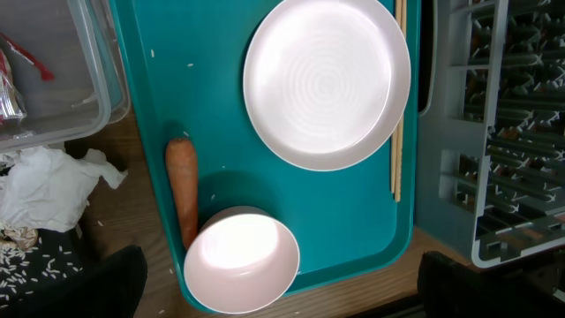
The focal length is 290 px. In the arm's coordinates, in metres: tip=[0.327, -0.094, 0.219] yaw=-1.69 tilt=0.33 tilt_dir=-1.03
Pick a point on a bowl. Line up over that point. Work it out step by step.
Bowl: pixel (242, 261)
Spot straight below the gripper: (227, 139)
Offset right in the image ≈ 0.011 m
Offset up in the image ≈ -0.144 m
Image right, in the arm's axes = (cos(yaw), sin(yaw)) = (cos(-1.69), sin(-1.69)) = (-0.119, -0.993)
Image up, in the arm's axes = (-sin(yaw), cos(yaw)) = (0.993, -0.119)
Move = offset right · image right + offset up · image up = 0.011 · (-0.119, -0.993) + (-0.144) · (0.993, -0.119) = (-0.144, 0.006) m
Target = tip + move = (0.327, -0.094) + (-0.144, 0.006) = (0.183, -0.088) m
Distance to move = √((-0.144)² + 0.006²) = 0.144 m
Lined up to begin with (within 0.02 m)? 0.144 ≥ 0.02, so no
